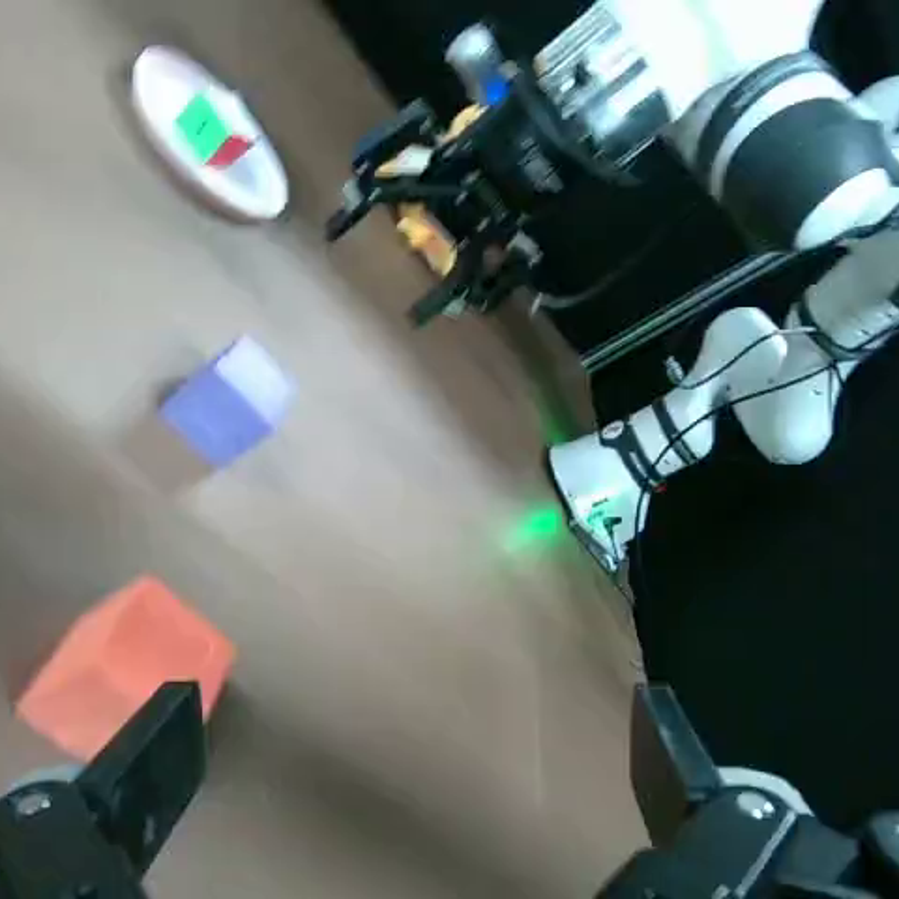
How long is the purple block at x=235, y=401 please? 3.3in, roughly.
